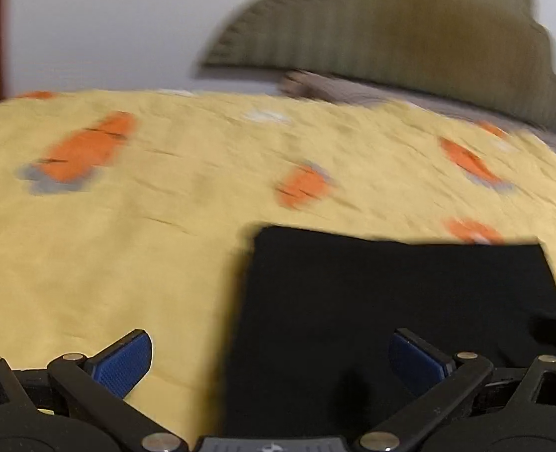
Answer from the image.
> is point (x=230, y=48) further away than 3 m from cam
No
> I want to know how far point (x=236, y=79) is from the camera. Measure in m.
1.280 m
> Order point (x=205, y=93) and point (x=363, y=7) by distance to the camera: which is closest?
Point (x=205, y=93)
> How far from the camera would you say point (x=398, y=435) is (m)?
0.061 m
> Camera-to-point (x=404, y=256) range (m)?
0.252 m
